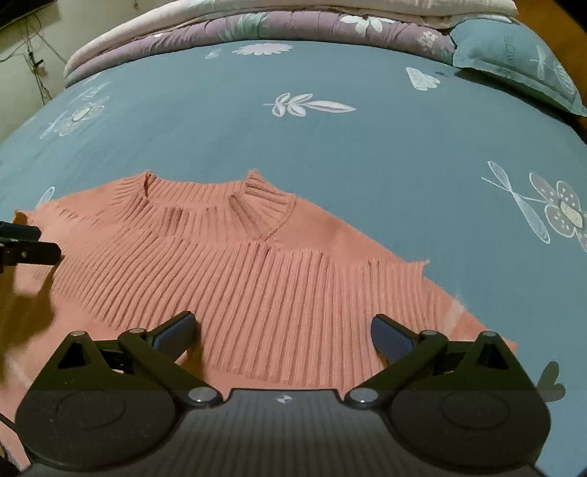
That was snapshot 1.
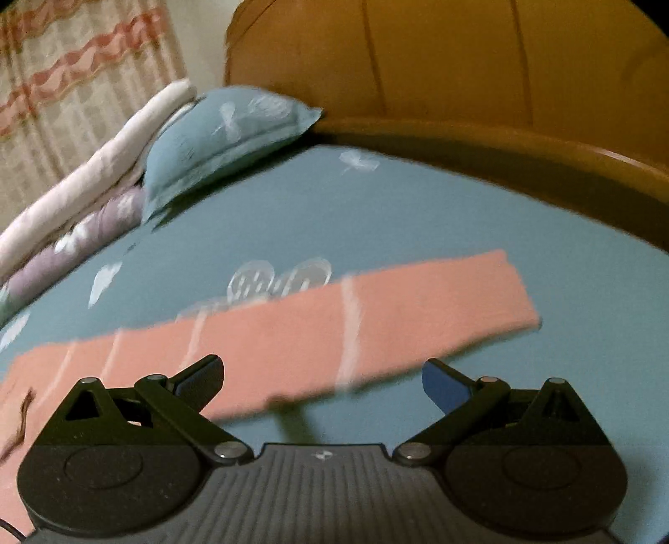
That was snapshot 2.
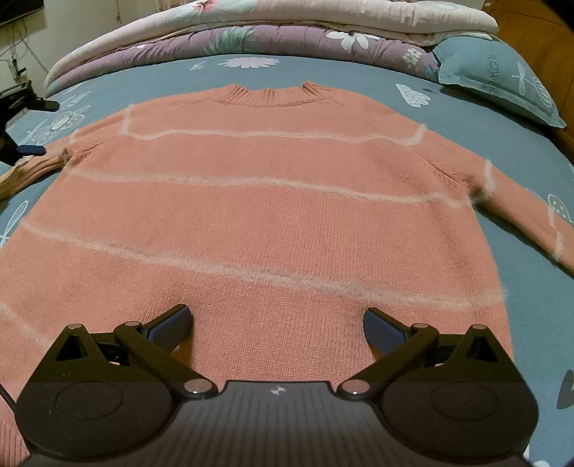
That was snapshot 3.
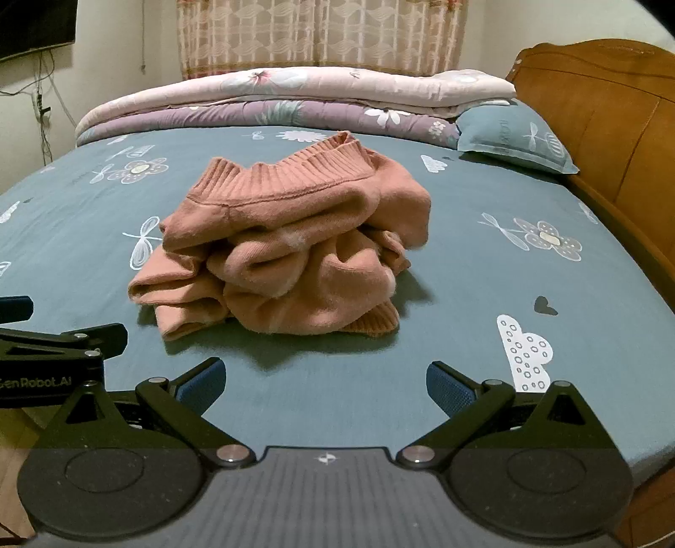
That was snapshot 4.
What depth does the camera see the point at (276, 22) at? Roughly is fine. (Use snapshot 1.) Roughly 563 mm.
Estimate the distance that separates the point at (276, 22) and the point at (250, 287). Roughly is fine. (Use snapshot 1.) Roughly 778 mm.
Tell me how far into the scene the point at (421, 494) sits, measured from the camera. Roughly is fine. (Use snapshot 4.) Roughly 45 mm.
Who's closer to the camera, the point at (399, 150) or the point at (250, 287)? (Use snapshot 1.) The point at (250, 287).
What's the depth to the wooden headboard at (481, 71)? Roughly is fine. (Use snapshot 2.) Roughly 250 mm.
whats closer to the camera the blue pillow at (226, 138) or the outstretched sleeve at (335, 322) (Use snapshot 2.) The outstretched sleeve.
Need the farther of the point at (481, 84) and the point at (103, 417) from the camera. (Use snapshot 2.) The point at (481, 84).
